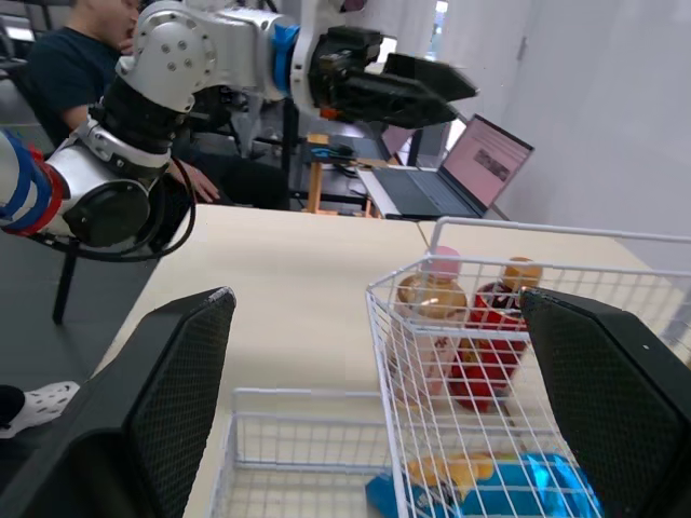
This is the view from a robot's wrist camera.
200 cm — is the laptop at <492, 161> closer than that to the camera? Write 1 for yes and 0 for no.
1
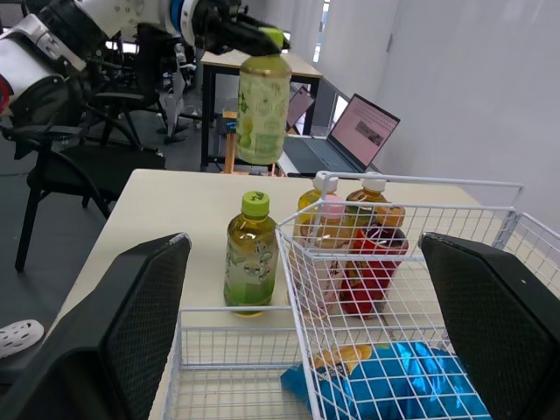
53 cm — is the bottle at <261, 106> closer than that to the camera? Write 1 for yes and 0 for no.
1
